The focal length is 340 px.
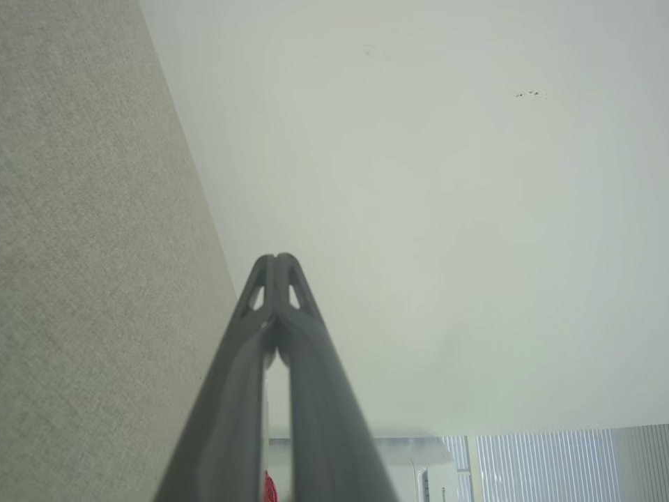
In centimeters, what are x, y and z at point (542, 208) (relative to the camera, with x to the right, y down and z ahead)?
(41.8, -8.8, 74.0)

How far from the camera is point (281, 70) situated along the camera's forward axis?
0.53 metres

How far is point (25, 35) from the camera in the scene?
15.0cm

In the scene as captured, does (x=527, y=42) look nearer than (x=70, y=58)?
No

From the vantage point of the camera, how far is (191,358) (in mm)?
321

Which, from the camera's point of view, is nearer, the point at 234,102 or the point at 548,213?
the point at 234,102

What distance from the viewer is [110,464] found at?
19.6cm

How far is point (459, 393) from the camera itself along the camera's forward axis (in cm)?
111.0

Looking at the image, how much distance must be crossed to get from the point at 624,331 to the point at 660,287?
155 millimetres

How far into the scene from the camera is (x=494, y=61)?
56.2 centimetres

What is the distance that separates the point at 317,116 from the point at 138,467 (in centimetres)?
53.7

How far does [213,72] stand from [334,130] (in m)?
0.22

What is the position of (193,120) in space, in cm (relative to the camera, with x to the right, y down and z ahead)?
(-24.5, -22.8, 56.2)

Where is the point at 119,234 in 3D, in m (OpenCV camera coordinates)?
(-0.150, -0.011, 0.221)

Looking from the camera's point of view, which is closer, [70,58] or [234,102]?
[70,58]

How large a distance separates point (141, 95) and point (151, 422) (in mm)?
270

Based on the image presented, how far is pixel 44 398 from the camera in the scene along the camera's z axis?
0.498 feet

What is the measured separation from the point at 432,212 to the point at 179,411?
1.944 ft

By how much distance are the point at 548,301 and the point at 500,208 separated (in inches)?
12.88

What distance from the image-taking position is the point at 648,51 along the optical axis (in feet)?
1.90

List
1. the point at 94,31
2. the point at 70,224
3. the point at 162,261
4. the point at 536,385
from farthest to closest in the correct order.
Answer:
the point at 536,385
the point at 162,261
the point at 94,31
the point at 70,224

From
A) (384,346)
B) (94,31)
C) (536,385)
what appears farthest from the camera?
(536,385)

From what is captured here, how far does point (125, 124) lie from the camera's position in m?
0.24
